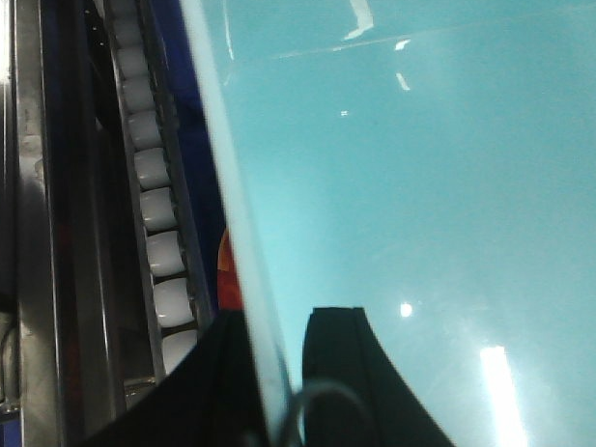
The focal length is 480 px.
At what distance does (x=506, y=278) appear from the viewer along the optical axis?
0.663 ft

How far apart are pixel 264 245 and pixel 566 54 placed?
16.6 centimetres

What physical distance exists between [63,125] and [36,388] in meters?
0.182

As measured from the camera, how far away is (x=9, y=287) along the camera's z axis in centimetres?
29.7

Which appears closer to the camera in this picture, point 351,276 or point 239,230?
point 239,230

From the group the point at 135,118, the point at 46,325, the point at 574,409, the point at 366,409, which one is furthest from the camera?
the point at 135,118

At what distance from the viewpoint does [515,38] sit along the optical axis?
22.6 cm

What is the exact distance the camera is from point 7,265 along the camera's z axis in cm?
30.1

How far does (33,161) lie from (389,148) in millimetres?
252

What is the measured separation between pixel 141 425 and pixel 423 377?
5.88 inches

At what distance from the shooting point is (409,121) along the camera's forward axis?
0.215 metres

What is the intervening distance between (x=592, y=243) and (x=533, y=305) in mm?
38

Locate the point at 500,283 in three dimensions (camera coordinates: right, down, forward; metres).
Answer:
(0.083, 0.025, 0.202)

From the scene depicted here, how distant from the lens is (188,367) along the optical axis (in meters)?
0.088

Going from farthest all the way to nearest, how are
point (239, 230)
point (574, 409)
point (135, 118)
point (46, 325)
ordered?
point (135, 118) → point (46, 325) → point (574, 409) → point (239, 230)

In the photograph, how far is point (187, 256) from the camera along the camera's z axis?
1.095 ft

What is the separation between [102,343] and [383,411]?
0.896ft

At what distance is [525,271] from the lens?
0.203 m

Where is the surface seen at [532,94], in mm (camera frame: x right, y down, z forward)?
(107, -59, 221)

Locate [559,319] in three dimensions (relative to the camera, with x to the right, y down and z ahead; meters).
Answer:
(0.105, 0.038, 0.199)

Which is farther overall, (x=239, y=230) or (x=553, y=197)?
(x=553, y=197)

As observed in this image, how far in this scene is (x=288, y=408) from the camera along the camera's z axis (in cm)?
8.3

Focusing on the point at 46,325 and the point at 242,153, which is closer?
the point at 242,153
